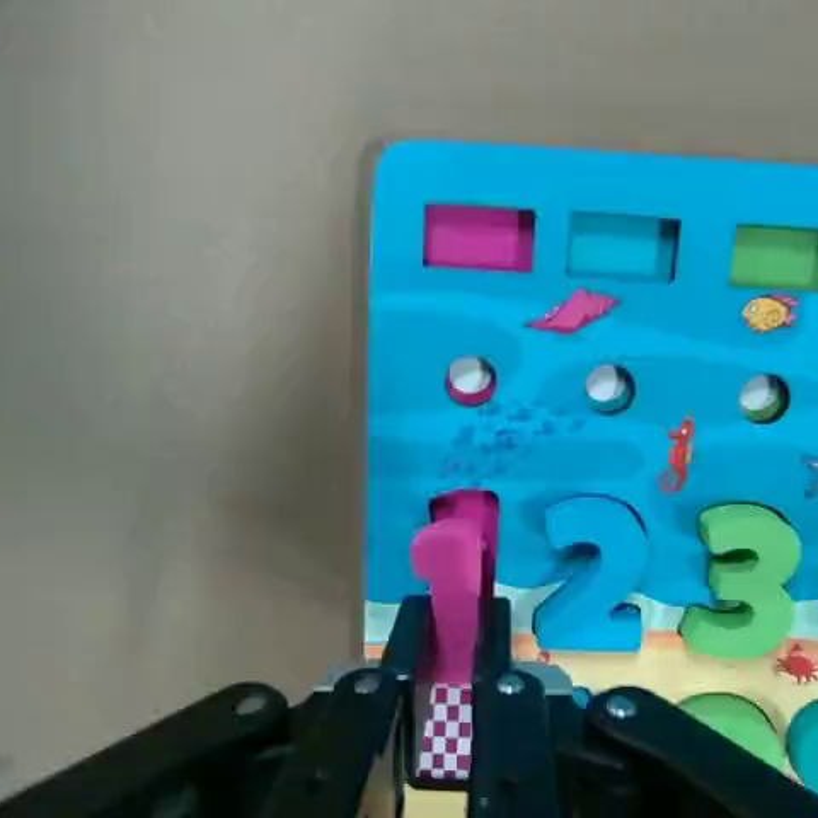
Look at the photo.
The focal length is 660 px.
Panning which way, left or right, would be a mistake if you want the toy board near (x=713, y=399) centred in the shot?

Left.

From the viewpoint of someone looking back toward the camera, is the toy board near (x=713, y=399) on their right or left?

Left.

